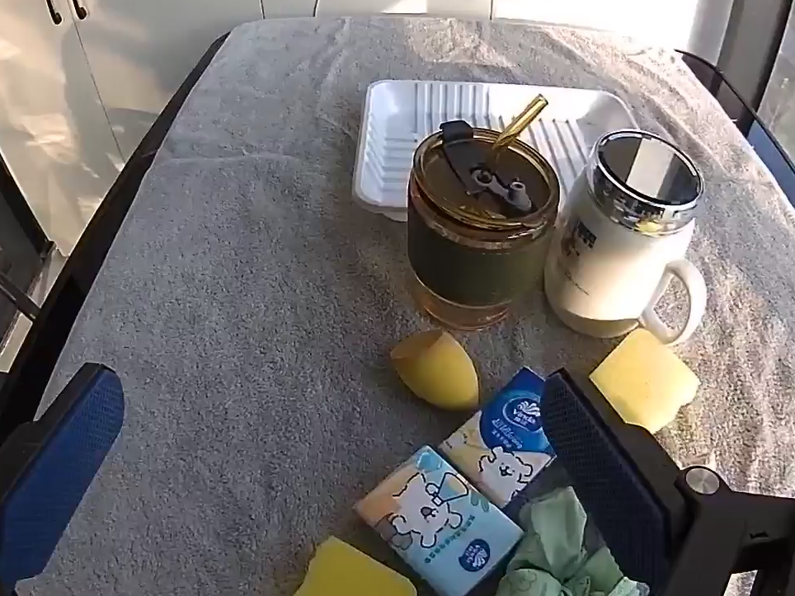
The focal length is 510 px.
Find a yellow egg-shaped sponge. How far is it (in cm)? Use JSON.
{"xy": [437, 377], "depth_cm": 27.4}
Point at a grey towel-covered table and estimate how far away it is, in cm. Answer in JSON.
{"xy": [235, 211], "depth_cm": 43.1}
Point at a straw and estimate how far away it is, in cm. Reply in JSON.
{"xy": [522, 121], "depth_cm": 25.6}
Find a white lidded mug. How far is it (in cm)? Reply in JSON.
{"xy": [623, 252], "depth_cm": 25.7}
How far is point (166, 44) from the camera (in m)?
0.868
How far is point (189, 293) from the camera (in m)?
0.369
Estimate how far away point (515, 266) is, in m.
0.269
